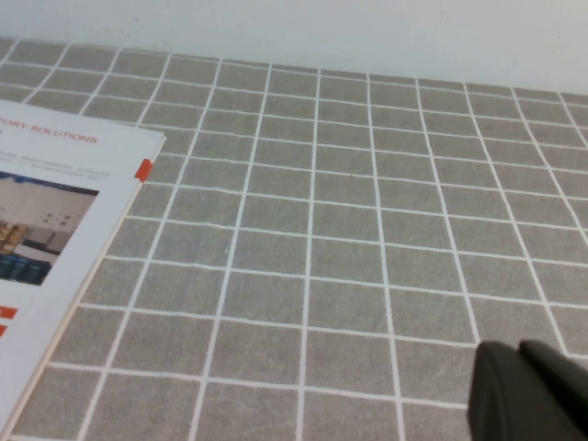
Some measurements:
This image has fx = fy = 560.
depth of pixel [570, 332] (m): 0.332
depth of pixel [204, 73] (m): 0.536
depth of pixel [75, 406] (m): 0.263
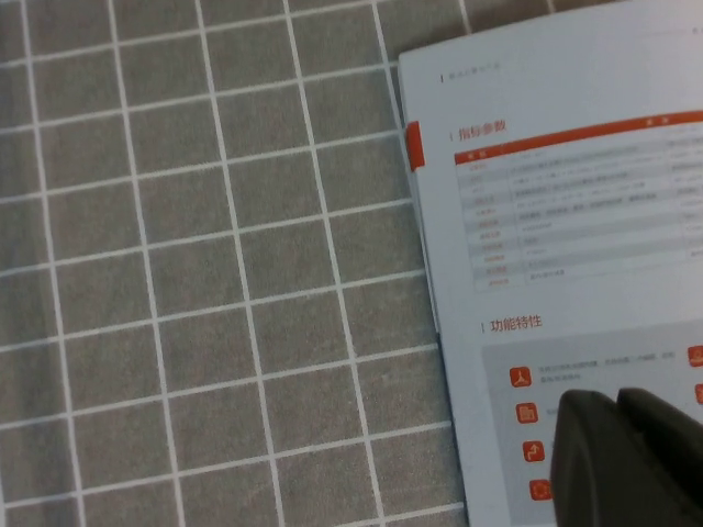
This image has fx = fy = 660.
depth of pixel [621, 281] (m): 0.345
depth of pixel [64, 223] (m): 0.387
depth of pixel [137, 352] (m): 0.370
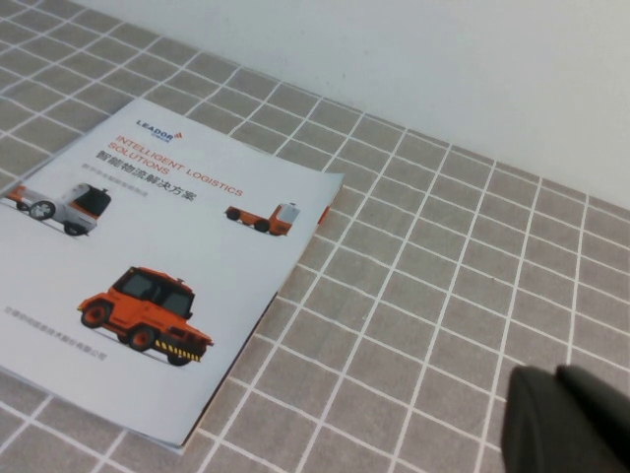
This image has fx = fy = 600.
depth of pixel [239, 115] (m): 0.596
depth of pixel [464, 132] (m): 0.626
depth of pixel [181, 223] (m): 0.468
